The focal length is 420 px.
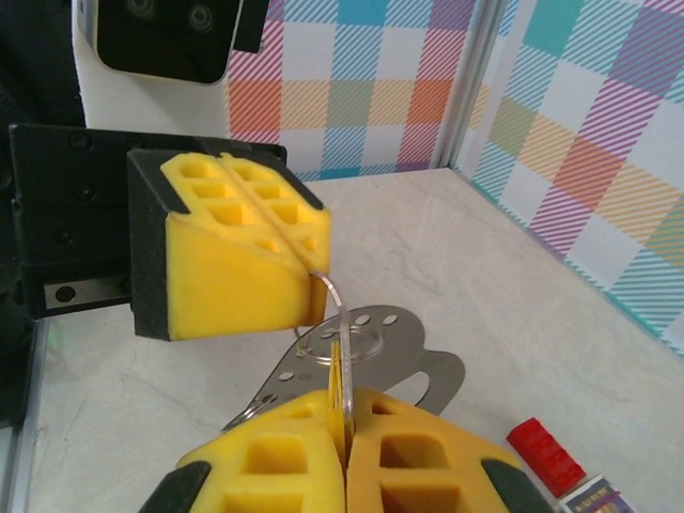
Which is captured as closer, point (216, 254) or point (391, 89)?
point (216, 254)

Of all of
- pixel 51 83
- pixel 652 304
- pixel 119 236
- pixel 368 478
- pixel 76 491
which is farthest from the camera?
pixel 652 304

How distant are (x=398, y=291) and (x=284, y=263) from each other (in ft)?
1.572

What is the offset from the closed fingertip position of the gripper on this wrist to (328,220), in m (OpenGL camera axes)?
(-0.004, 0.046, -0.033)

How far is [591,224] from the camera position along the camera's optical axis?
64.8 centimetres

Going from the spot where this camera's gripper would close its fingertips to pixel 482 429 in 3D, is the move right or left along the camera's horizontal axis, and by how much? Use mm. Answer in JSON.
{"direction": "right", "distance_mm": 146}

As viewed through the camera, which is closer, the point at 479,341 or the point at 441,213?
the point at 479,341

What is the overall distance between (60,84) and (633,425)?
571 mm

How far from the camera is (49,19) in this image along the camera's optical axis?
0.167 metres

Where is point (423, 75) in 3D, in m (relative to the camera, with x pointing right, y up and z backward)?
(0.163, 0.344, -0.788)

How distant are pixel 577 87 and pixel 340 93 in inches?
14.91

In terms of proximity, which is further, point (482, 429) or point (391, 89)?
point (391, 89)

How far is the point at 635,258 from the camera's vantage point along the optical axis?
0.595 m

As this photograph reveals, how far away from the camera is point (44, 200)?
12.5 cm

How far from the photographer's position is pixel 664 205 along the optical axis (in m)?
0.551

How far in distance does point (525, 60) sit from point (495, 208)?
0.844ft

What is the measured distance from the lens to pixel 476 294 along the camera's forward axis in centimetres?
58.0

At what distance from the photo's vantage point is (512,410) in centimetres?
44.3

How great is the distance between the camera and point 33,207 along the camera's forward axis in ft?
0.408

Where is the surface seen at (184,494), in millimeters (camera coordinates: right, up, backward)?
(-21, -32, -57)

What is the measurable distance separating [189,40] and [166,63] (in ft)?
0.035

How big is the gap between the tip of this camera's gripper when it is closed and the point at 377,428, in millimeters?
22

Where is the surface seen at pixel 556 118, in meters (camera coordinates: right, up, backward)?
(0.356, 0.228, -0.678)

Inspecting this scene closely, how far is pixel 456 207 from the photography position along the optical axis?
757 mm

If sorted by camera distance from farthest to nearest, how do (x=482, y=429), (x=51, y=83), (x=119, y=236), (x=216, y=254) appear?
1. (x=482, y=429)
2. (x=51, y=83)
3. (x=119, y=236)
4. (x=216, y=254)

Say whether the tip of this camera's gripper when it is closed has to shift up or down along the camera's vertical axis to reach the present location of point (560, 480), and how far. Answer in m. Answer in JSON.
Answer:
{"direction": "down", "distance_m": 0.164}
